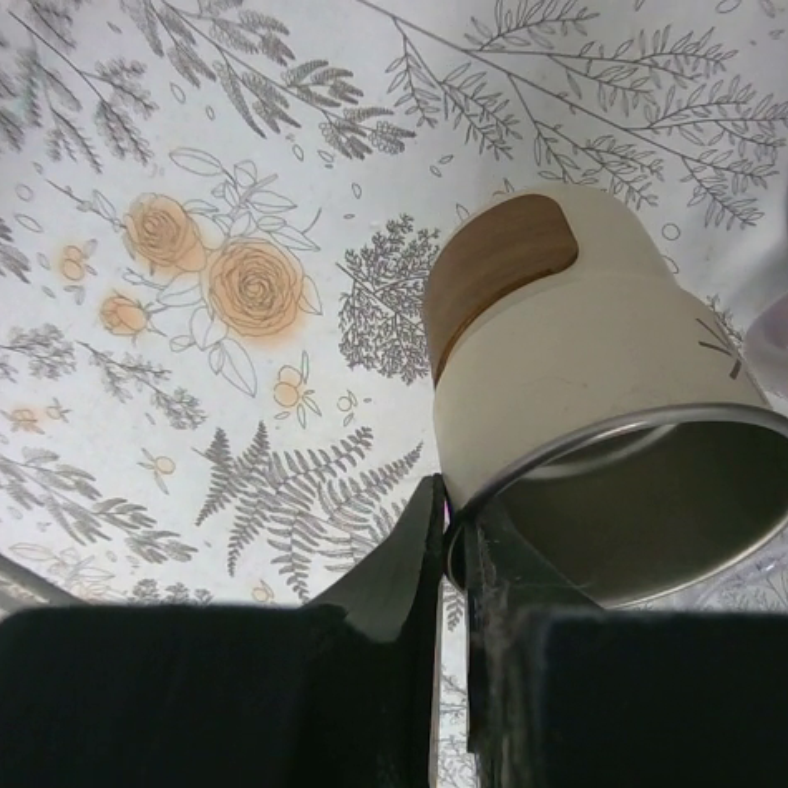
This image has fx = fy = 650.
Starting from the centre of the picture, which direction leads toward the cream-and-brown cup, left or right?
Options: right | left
right
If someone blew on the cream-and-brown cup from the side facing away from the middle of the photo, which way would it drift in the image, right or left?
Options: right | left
left
